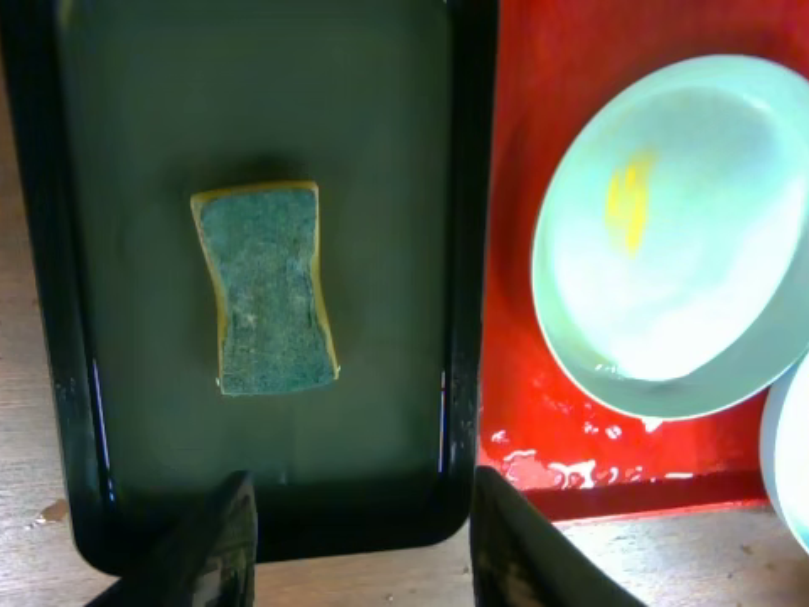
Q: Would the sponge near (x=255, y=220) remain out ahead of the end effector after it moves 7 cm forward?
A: yes
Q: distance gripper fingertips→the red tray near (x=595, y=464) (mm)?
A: The red tray near (x=595, y=464) is 272 mm away.
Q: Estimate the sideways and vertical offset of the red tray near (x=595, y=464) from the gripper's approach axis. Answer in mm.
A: The in-plane displacement from the gripper axis to the red tray near (x=595, y=464) amounts to 136 mm to the right and 155 mm down.
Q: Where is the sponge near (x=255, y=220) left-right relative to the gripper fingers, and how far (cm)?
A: Close to 4.8 cm to the left.
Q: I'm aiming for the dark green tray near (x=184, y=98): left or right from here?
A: Left, as far as I can tell.
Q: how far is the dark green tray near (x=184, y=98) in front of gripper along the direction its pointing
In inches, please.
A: 7.4 in.
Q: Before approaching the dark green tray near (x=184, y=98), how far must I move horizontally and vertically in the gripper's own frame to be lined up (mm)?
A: Move 81 mm to the left and 48 mm up.
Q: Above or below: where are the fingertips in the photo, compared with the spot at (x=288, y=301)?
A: In the photo, the fingertips are below the spot at (x=288, y=301).
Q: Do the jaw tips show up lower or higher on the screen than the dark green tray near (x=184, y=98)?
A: In the photo, the jaw tips appear lower than the dark green tray near (x=184, y=98).
